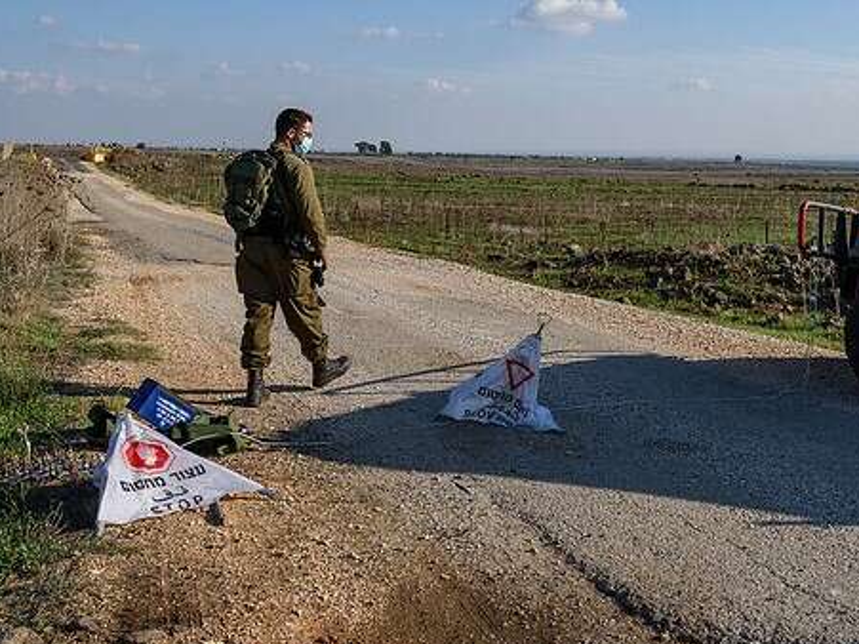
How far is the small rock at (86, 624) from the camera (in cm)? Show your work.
Endpoints: (68, 623), (101, 628)
Physical size ≈ 12.6 cm
Apparent size = √((101 - 68)² + (628 - 623)²) = 33 px
Focal length ≈ 1150 px
Distance = focal length · physical size / apparent size = 1150 · 12.6 / 33 = 439.1 cm
